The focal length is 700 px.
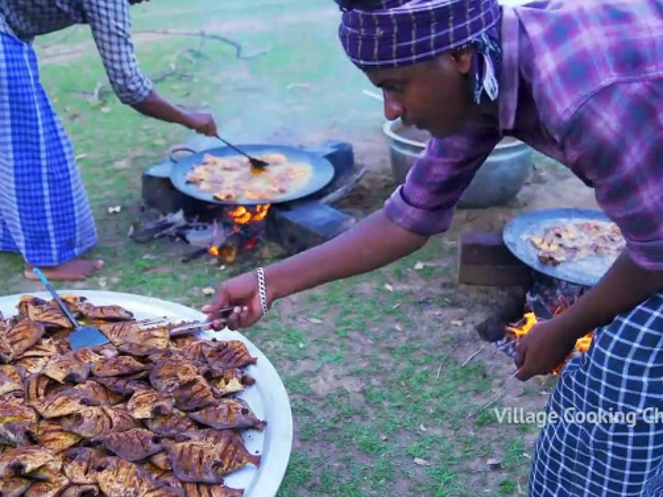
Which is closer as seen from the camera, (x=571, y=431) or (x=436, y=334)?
(x=571, y=431)

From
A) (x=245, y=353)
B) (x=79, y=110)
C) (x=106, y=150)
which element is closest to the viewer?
(x=245, y=353)

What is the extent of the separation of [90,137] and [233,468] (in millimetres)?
5882

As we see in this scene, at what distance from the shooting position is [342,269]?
2.47 meters

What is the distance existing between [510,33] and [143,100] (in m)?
3.14

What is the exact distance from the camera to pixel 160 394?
2.30 metres

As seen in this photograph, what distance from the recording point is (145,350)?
2.51m

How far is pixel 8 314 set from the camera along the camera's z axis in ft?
9.35

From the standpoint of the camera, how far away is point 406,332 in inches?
162

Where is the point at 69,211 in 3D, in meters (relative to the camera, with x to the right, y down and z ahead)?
(-1.72, -0.24, 4.55)

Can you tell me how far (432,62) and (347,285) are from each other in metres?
3.08

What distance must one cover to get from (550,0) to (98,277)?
3790 millimetres

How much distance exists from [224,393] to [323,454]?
1066 millimetres

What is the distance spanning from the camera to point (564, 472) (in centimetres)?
230

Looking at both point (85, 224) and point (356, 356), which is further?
point (85, 224)

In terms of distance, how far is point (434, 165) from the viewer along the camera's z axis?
2.28 meters

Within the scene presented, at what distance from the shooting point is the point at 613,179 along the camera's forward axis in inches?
64.0

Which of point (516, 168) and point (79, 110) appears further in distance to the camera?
point (79, 110)

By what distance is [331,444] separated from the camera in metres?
3.36

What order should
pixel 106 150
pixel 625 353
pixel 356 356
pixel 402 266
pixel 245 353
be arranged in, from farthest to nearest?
pixel 106 150, pixel 402 266, pixel 356 356, pixel 245 353, pixel 625 353

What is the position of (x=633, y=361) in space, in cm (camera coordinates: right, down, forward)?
(84, 32, 199)

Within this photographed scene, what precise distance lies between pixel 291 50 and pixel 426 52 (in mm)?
9294

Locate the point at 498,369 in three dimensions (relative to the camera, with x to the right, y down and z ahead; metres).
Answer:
(0.89, 0.64, 3.77)
